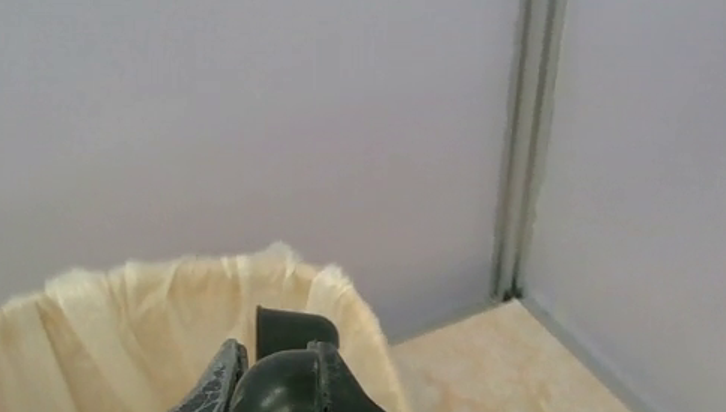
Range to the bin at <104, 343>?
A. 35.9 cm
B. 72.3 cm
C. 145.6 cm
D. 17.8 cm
A.
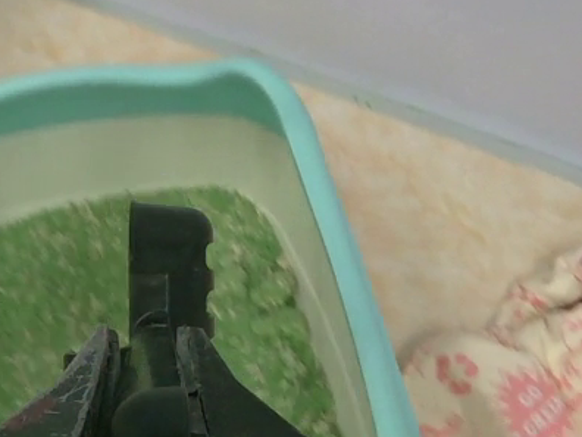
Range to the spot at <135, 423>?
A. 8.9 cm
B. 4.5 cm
A.
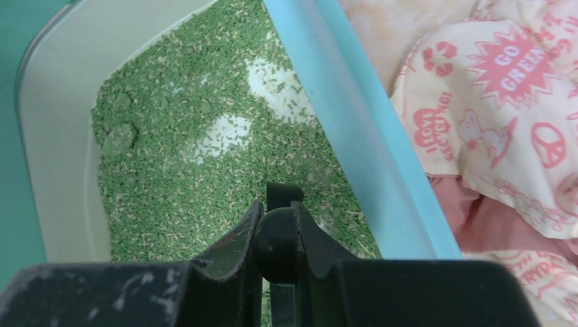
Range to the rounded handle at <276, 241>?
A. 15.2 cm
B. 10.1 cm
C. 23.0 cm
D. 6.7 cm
B.
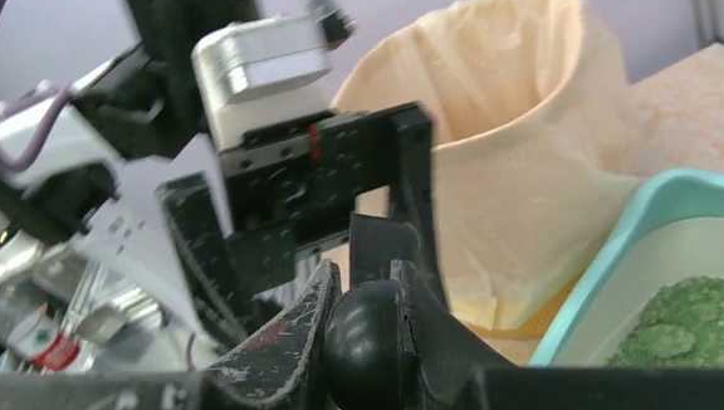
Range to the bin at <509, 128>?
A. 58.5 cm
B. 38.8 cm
B.
